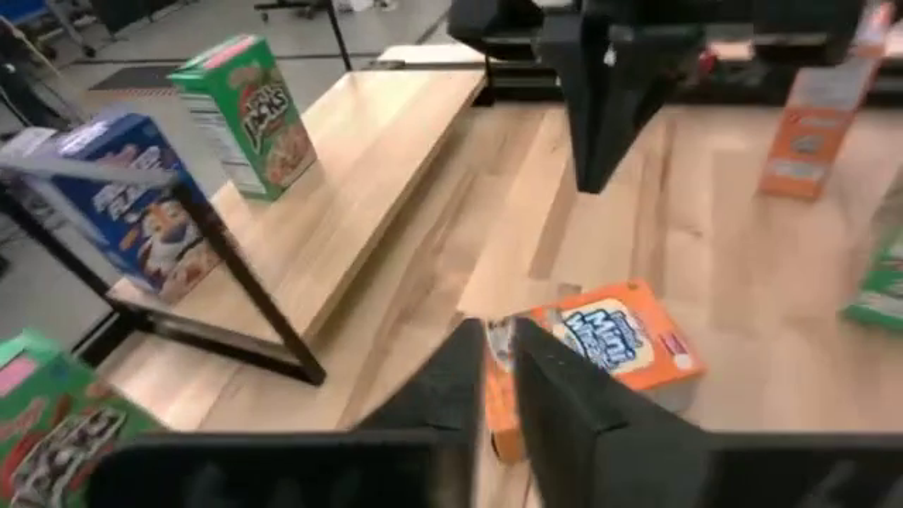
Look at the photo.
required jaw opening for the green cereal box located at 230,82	0.079 meters
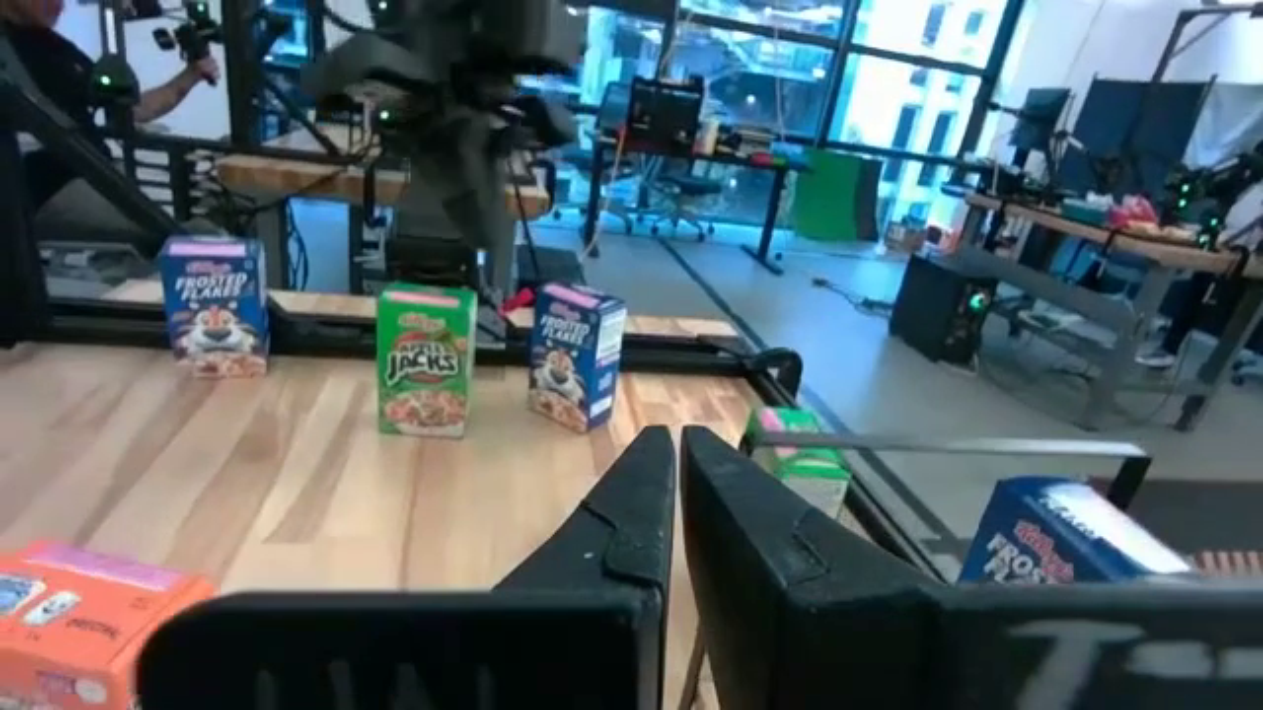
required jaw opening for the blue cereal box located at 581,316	0.081 meters
